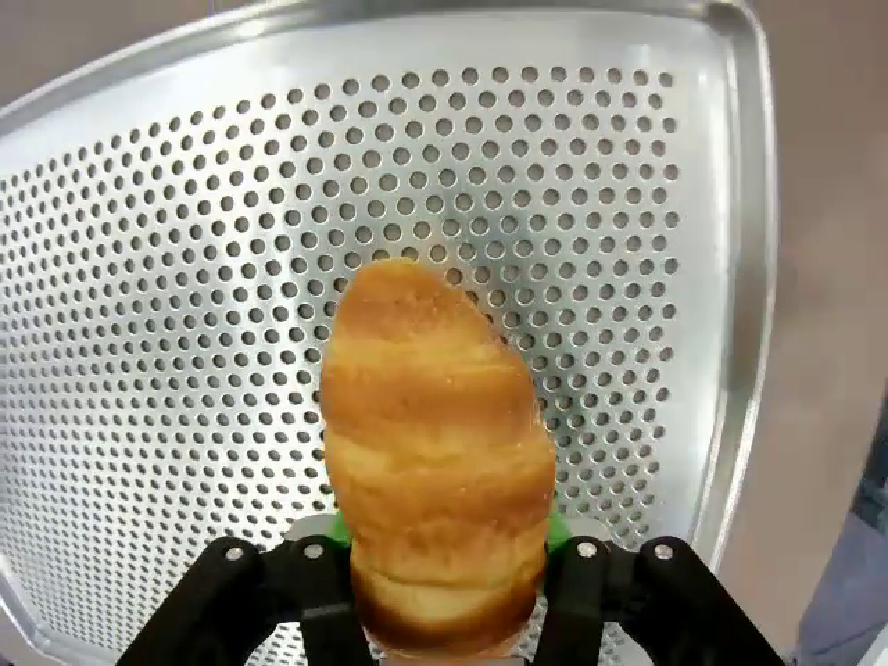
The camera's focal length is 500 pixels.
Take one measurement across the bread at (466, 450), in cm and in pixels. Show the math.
True size ≈ 4.6 cm
Edge pixels: (331, 480), (544, 433)
Apparent size = √((544 - 331)² + (480 - 433)²) = 218 px
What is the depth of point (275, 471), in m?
0.16
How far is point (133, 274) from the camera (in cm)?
14.3
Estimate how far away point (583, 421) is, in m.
0.16
